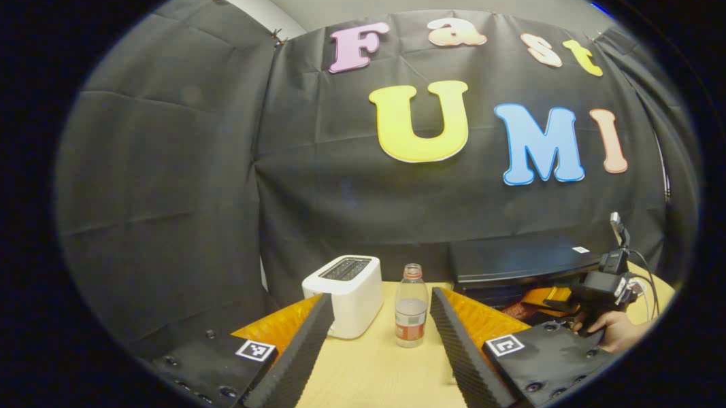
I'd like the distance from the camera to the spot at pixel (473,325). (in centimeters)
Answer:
Estimated at 8.6 centimeters.
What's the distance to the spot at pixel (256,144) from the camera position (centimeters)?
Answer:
80.2 centimeters from the camera.
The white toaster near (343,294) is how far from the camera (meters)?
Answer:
The camera is 0.392 meters from the white toaster near (343,294).
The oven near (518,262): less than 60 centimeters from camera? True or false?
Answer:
True.
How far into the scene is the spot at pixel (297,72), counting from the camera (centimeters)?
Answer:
Looks like 77.9 centimeters.
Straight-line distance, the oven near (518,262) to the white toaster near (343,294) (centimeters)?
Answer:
Best guess: 35.9 centimeters.
